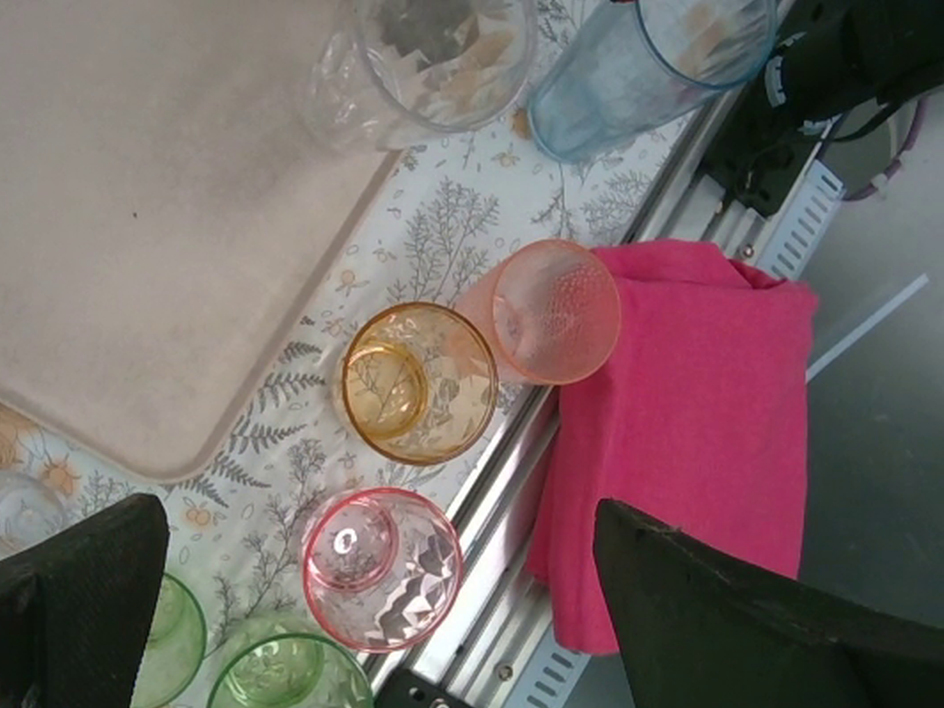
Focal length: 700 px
**Question:** In a straight line, how far is the magenta cloth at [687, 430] from the fingertips?
**Answer:** approx. 35.3 centimeters

**Question:** How far ahead of the fingertips is the pale pink-beige tray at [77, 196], measured along the gripper's pointing direction?
**Answer:** approx. 27.0 centimeters

**Question:** distance left right from fingers to the pale pink-beige tray?
**Answer:** 17.3 centimeters left

